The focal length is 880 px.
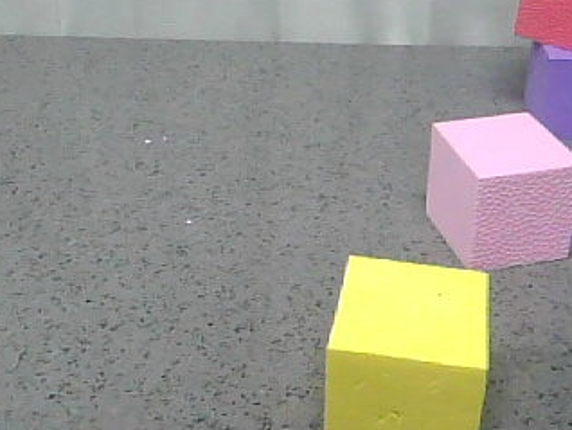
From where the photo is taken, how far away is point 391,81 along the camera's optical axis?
0.677 meters

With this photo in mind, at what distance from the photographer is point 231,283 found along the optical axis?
468mm

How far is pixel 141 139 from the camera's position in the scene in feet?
1.967

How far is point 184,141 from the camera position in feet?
1.958

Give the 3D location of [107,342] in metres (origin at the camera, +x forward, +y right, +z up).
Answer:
(0.430, -0.085, -0.060)

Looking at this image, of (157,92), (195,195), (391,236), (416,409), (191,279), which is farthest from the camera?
(157,92)

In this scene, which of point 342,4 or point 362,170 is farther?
point 342,4

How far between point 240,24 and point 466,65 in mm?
194

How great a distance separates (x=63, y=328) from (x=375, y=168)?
0.738 feet

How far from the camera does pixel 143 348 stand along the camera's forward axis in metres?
0.426

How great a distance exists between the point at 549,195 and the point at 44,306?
0.264m

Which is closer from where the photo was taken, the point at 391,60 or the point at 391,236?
the point at 391,236

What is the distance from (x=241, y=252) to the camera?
49.0 centimetres

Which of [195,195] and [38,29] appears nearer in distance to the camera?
[195,195]

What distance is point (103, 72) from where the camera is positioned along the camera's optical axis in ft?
2.270

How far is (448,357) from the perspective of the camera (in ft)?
1.079

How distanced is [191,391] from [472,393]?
13.2cm

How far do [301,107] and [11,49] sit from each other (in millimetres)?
258

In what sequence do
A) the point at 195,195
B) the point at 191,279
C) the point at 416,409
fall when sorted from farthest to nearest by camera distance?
the point at 195,195
the point at 191,279
the point at 416,409

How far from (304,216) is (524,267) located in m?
0.128

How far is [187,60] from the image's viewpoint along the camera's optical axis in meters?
0.712

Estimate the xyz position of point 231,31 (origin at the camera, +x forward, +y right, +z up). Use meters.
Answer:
(0.746, -0.047, 0.157)

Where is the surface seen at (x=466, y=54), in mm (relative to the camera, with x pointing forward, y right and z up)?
(724, 151, 134)
